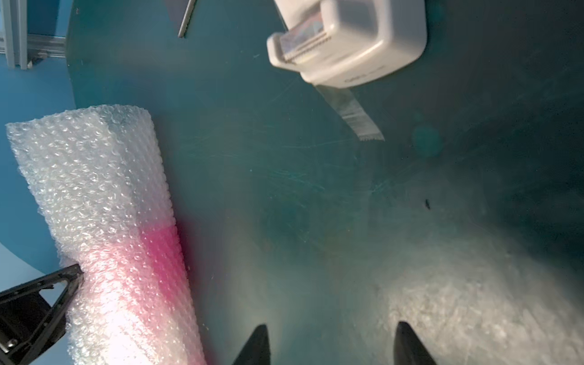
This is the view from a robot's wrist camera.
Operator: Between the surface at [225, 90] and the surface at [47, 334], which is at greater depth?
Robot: the surface at [47, 334]
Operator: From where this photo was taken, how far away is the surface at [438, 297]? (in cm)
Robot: around 12.5 cm
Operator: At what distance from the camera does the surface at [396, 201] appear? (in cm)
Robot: around 13.4 cm
